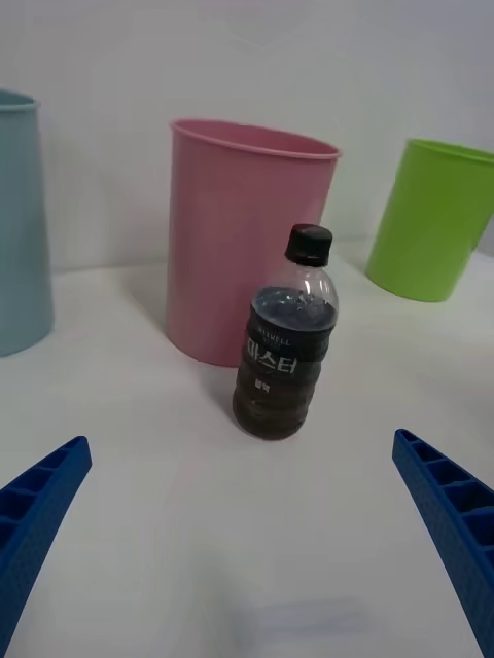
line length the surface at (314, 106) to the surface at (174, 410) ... 52.4 centimeters
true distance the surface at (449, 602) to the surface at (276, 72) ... 63.0 centimeters
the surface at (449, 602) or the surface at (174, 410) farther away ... the surface at (174, 410)
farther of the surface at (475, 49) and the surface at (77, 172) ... the surface at (475, 49)
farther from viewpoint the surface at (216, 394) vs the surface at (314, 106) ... the surface at (314, 106)
